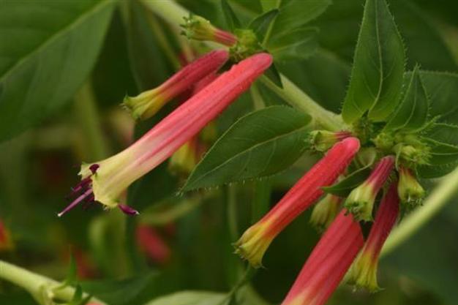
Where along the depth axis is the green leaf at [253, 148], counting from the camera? ~0.223 m
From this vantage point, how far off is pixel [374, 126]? ~0.229 m
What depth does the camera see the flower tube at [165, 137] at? ~0.227 m
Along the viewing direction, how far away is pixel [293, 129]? ~0.227 m
